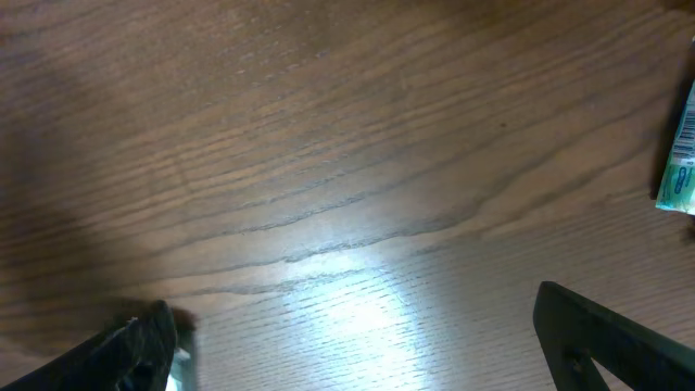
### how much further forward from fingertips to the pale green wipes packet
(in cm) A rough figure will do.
approximately 11 cm

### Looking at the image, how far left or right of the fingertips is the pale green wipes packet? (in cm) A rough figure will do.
right by 19 cm

